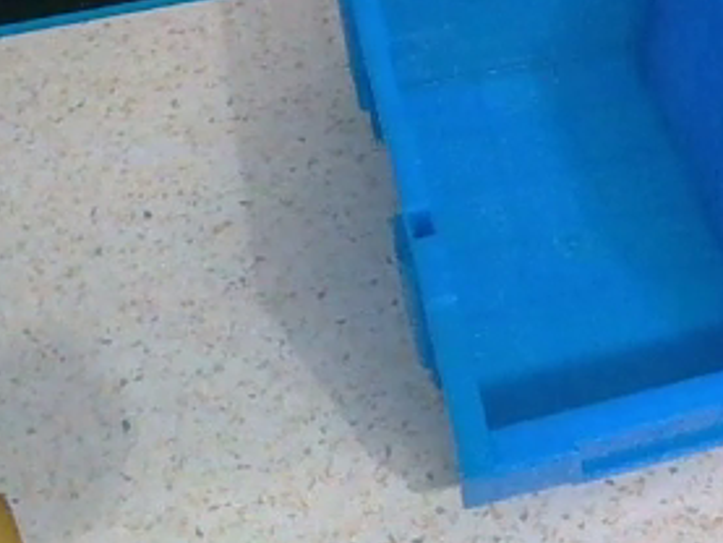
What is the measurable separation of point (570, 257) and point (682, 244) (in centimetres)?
5.1

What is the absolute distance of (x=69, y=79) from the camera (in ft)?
1.80

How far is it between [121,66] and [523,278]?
0.814 ft

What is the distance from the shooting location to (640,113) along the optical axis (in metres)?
0.48

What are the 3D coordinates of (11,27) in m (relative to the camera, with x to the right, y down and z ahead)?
(-0.190, -0.135, 0.577)

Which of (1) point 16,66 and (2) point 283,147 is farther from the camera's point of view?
(1) point 16,66

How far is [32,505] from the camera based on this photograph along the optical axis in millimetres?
424

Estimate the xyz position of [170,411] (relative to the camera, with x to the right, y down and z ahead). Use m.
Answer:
(-0.076, 0.056, 0.437)

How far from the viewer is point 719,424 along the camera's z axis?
36.2cm

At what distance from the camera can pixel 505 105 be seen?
49.8 cm

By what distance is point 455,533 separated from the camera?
0.39 meters

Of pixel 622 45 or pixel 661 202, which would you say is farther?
pixel 622 45

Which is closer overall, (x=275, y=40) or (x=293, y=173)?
(x=293, y=173)

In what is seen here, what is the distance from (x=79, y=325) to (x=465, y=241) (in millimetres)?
172

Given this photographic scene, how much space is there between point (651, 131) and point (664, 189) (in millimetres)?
35

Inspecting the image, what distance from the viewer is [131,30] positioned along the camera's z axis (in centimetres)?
56.2

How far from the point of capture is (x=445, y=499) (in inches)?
15.79

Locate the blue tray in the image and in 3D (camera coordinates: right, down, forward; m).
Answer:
(612, 437), at (0.087, 0.057, 0.351)
